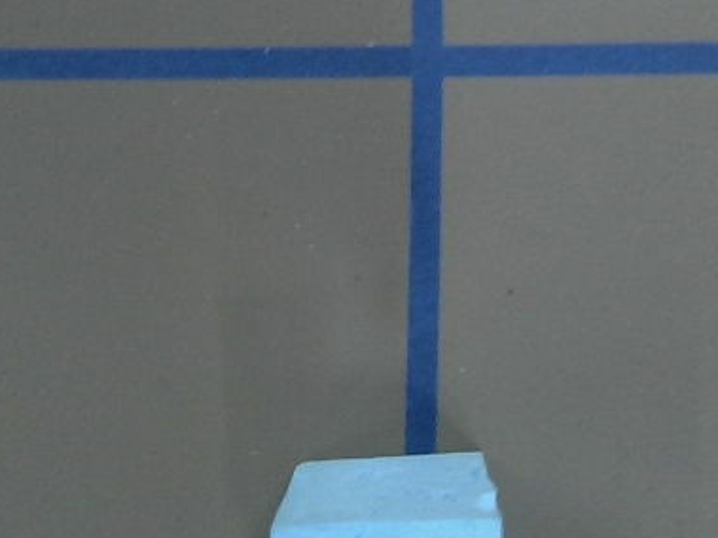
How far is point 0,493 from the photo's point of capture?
28.6 cm

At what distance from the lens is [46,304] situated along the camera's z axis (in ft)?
0.926

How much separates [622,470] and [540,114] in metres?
0.114

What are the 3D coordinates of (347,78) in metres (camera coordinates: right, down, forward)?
(-0.004, -0.060, 0.275)

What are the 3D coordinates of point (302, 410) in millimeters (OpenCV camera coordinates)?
(-18, 44, 280)

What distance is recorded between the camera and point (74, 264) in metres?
0.281

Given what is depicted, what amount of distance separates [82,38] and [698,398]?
225 millimetres

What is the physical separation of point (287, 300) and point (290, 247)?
1.7cm

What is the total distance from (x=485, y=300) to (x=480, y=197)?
3.2 cm

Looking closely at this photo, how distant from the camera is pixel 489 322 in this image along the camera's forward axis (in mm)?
276

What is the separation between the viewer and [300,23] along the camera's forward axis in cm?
27.4

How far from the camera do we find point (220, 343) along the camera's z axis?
280mm

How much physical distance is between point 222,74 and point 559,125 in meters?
0.108

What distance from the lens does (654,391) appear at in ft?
0.901

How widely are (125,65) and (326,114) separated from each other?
0.217ft

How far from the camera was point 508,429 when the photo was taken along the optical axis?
27.7 cm

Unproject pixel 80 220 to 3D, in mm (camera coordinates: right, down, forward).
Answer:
(-89, -16, 281)

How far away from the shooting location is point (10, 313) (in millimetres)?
283
